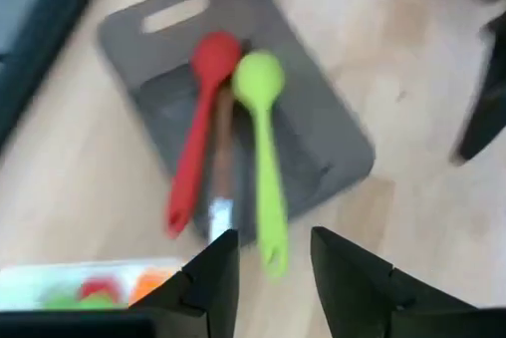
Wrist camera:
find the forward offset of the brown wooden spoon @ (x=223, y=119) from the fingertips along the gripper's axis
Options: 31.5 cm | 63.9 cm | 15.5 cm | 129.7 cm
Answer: 15.5 cm
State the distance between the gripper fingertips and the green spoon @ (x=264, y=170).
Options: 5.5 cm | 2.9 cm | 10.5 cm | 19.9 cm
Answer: 10.5 cm
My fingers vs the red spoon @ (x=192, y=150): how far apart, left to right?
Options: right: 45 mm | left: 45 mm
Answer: left: 45 mm
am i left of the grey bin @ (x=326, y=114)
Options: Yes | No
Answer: Yes
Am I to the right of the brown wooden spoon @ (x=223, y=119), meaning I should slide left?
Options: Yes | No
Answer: Yes
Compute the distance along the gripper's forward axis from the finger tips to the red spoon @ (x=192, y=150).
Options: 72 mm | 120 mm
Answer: 120 mm
